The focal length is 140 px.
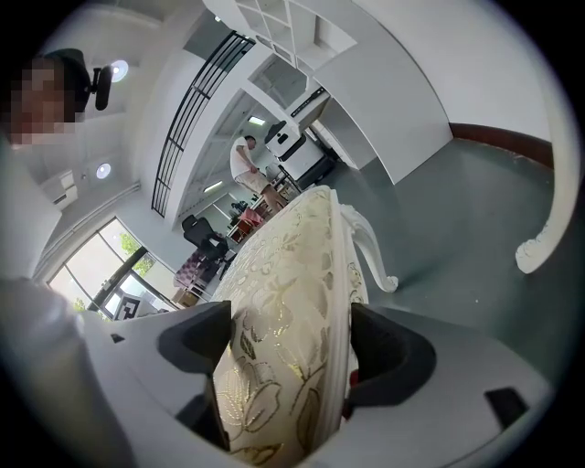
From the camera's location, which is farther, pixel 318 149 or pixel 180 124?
pixel 180 124

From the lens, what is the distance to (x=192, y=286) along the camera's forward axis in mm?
1885

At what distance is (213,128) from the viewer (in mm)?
2341

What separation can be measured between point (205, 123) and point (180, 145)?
3.300 feet

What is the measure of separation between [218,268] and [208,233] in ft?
5.652

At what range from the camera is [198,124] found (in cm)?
224.0

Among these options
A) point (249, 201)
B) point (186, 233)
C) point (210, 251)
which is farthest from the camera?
point (249, 201)

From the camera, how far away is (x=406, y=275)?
0.352 m

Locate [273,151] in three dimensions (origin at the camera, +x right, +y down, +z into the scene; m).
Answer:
(-0.237, -1.251, 1.874)

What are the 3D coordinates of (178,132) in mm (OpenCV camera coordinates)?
(-2763, -2538, 2399)

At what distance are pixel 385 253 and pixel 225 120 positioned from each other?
3.874 meters

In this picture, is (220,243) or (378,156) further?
(220,243)

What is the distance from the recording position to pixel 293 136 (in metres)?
1.727

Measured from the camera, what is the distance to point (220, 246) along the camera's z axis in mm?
2118

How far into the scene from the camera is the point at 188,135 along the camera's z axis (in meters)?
2.463

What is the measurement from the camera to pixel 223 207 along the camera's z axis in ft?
18.473

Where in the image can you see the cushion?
(288, 303)

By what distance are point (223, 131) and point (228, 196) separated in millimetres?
3273
